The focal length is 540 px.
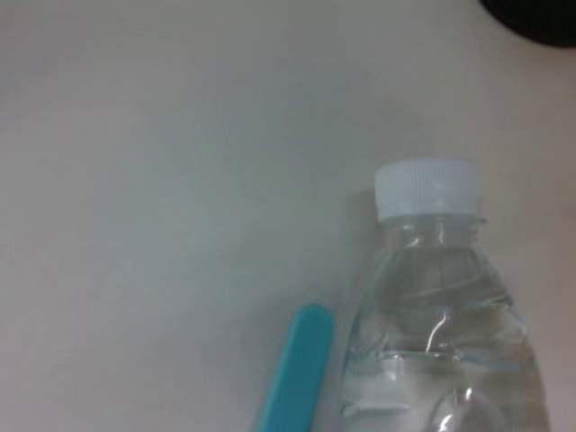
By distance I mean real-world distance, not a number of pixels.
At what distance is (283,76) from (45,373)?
13.2 cm

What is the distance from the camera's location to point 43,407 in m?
0.183

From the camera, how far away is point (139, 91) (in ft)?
0.649

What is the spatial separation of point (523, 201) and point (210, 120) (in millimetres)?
120

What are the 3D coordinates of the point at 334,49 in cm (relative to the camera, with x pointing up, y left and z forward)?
(6.3, -1.5, 20.6)

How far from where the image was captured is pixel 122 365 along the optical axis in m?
0.187

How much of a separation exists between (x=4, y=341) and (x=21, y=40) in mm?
106

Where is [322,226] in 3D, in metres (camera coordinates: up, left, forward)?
(-0.003, -0.010, 0.198)

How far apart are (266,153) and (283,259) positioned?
0.129 ft

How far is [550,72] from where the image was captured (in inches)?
8.36

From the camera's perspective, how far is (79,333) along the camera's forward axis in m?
0.187

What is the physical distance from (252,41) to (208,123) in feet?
0.115

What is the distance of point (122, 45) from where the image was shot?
199 mm

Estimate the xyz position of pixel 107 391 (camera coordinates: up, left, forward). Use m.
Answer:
(-0.059, 0.063, 0.186)

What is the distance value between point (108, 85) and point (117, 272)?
67 millimetres

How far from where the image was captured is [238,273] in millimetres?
194

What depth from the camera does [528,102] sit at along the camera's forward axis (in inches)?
8.28

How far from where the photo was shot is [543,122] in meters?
0.210
